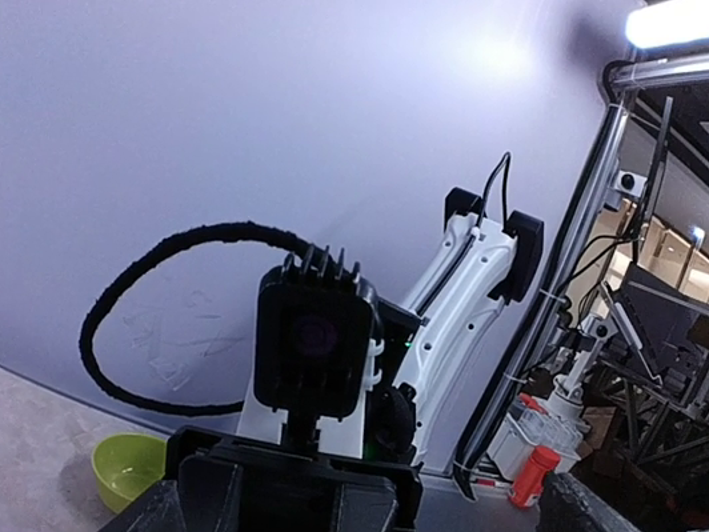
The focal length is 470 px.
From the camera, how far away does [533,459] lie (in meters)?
0.726

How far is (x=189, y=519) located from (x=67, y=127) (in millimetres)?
595

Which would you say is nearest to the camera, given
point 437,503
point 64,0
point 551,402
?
point 64,0

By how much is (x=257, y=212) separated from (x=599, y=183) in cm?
52.6

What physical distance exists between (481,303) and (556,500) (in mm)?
341

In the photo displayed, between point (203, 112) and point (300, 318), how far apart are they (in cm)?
51.3

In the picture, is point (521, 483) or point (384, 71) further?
point (521, 483)

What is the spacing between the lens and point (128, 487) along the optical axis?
42.1 cm

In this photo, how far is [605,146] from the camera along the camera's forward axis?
0.667m

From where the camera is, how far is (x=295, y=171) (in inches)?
23.89

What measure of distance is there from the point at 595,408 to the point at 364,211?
3287 mm

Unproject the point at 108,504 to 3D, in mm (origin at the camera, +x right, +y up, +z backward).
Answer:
(-241, -232, -377)

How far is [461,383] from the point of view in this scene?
0.731m

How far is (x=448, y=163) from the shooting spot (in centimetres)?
64.2

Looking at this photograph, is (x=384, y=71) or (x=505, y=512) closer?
(x=384, y=71)

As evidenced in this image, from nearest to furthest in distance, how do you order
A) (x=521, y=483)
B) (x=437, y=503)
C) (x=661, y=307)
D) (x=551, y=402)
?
(x=437, y=503), (x=521, y=483), (x=551, y=402), (x=661, y=307)

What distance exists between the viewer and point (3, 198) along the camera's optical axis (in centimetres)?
53.4

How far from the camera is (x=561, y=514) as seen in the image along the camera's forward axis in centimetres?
8.1

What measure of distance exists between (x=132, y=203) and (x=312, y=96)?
276mm

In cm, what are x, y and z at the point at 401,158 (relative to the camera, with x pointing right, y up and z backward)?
(6.4, 14.7, -62.8)

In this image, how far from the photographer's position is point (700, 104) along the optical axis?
294.0 centimetres

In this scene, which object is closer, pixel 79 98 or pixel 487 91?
pixel 79 98

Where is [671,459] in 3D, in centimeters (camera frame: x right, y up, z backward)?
(228.6, -138.7, -266.8)
